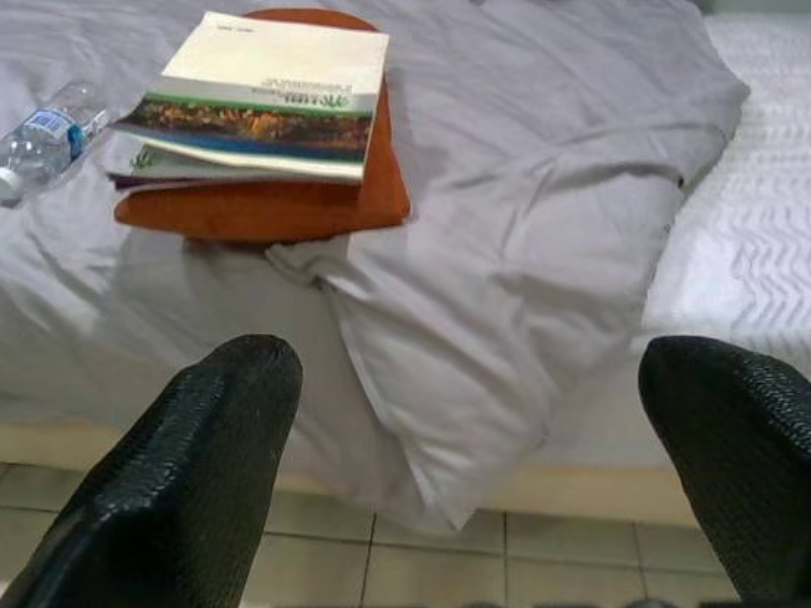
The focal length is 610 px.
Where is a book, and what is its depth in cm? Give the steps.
Position in the image: (261, 100)
Endpoints: (143, 98), (373, 125)
Apparent size = sqrt((373 - 143)^2 + (125 - 98)^2) = 232 px
Physical size: about 19.5 cm
Distance = focal length * physical size / apparent size = 610 * 19.5 / 232 = 51.3 cm
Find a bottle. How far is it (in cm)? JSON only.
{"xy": [39, 152], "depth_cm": 61.1}
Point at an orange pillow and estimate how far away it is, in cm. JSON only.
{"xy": [277, 211], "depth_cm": 48.7}
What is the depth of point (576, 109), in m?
0.792
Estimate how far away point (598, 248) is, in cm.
51.9
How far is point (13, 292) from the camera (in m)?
0.539
